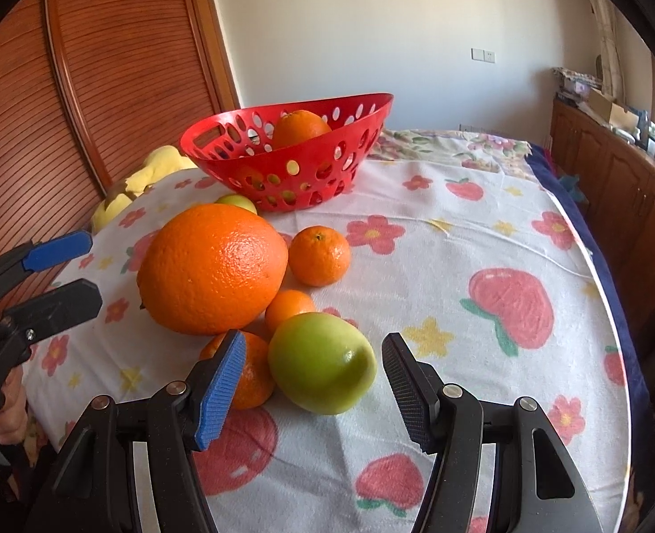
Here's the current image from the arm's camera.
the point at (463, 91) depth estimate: 149cm.
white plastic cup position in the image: No white plastic cup in this image.
